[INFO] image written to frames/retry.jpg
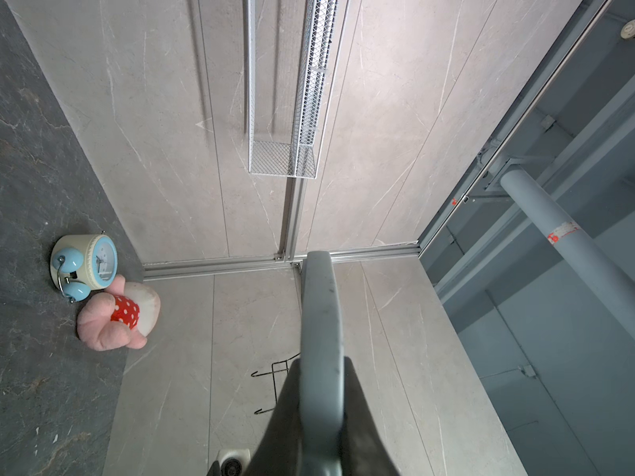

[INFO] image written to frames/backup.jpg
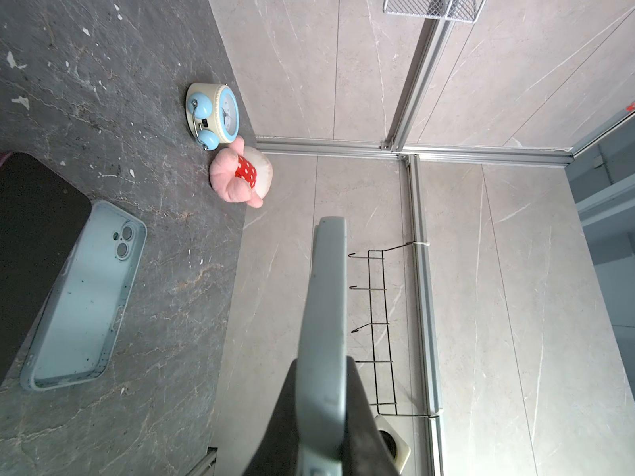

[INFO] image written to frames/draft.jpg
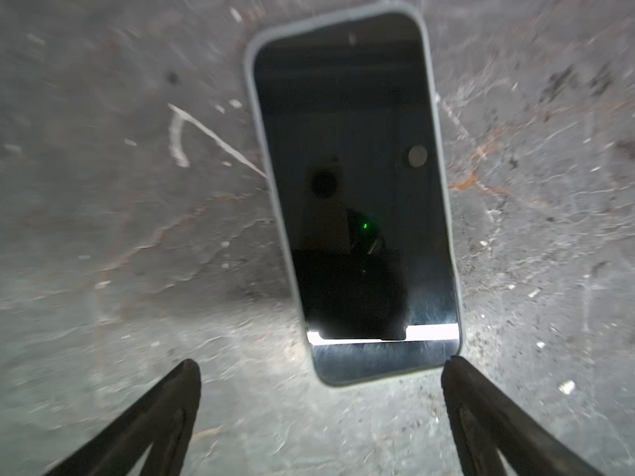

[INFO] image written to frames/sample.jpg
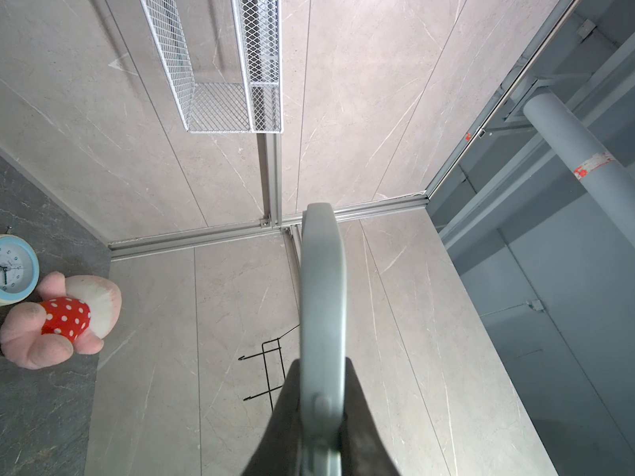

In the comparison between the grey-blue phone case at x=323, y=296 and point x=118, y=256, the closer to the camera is the grey-blue phone case at x=323, y=296.
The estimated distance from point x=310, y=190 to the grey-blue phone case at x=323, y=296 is 676 mm.
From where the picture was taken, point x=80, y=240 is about 564 mm away.
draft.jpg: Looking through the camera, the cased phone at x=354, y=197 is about 123 mm away.
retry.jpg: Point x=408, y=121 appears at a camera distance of 609 mm.
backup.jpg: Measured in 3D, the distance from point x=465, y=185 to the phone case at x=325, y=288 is 842 mm.
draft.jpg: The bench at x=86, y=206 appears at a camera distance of 126 mm.
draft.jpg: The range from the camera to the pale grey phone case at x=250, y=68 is 115 mm.
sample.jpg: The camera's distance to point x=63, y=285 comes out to 444 mm.
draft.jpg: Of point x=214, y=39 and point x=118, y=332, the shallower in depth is point x=214, y=39.
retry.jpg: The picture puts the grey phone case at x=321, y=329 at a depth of 76 mm.
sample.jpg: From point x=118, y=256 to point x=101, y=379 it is 269 mm.
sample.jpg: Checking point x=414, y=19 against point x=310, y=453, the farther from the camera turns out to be point x=414, y=19.
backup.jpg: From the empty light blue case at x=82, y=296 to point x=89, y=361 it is 61 mm.
